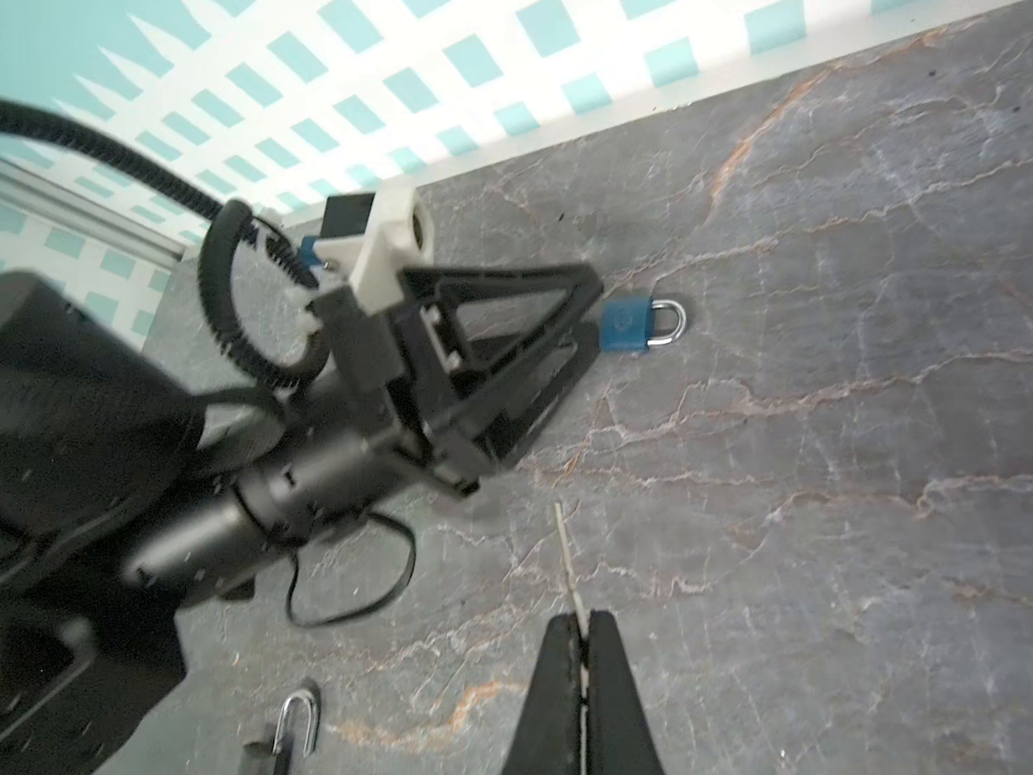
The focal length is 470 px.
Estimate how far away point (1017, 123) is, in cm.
17.9
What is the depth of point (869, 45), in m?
0.230
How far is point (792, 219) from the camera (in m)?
0.212
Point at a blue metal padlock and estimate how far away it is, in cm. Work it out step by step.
Location: (629, 314)
Endpoints: (601, 324), (686, 324)
Apparent size = 686 − 601 = 85 px
True size ≈ 4.1 cm
Depth = focal length × true size ÷ apparent size = 470 × 4.1 ÷ 85 = 22.7 cm
